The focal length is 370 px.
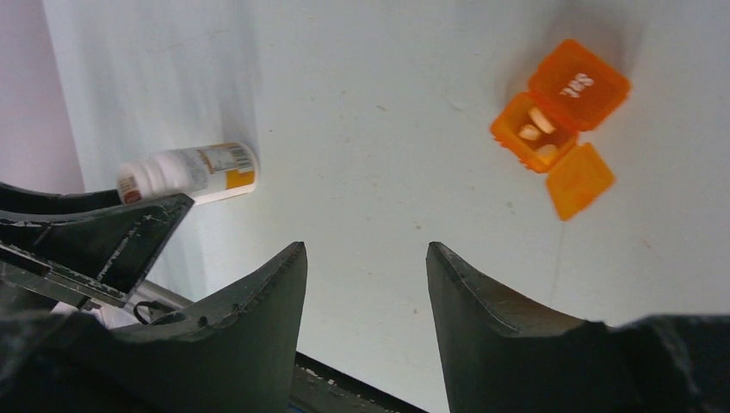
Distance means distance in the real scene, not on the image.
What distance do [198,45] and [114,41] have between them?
0.540 ft

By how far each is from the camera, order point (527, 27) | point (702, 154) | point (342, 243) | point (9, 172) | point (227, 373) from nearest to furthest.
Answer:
point (227, 373)
point (702, 154)
point (527, 27)
point (342, 243)
point (9, 172)

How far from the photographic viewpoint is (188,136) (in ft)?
1.30

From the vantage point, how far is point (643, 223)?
7.57 inches

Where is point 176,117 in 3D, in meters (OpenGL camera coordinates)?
(-0.209, 0.099, -0.401)

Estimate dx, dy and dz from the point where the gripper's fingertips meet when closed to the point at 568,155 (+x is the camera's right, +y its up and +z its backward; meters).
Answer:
(0.100, 0.043, -0.034)

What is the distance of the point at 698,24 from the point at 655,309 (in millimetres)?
141

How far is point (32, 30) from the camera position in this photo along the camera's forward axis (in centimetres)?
53.4

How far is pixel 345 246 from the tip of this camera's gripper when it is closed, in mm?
162

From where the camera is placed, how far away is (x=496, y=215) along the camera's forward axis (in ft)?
0.77

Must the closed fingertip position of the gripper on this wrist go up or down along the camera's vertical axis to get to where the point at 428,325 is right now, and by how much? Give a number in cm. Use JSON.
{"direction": "down", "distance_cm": 7.3}

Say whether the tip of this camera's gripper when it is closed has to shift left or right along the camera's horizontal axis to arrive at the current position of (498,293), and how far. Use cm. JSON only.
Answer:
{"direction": "right", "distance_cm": 3.3}

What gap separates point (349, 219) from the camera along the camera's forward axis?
30.1cm

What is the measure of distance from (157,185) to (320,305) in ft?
0.56

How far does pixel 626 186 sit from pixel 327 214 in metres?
0.21

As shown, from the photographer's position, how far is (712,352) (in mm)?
32

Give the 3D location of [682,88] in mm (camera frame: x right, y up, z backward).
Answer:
(147, 56, -172)

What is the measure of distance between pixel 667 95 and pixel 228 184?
301mm

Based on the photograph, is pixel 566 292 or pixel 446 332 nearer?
pixel 446 332

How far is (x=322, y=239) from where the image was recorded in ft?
1.06

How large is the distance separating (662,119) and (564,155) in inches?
1.88

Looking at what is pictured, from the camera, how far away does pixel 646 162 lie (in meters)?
0.18

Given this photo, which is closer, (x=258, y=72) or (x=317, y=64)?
(x=317, y=64)

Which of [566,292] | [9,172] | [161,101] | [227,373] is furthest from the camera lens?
[9,172]

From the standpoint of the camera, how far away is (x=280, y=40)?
297 millimetres

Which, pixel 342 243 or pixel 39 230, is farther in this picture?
pixel 342 243

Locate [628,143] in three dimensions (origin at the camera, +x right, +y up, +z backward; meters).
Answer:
(0.134, 0.033, -0.188)
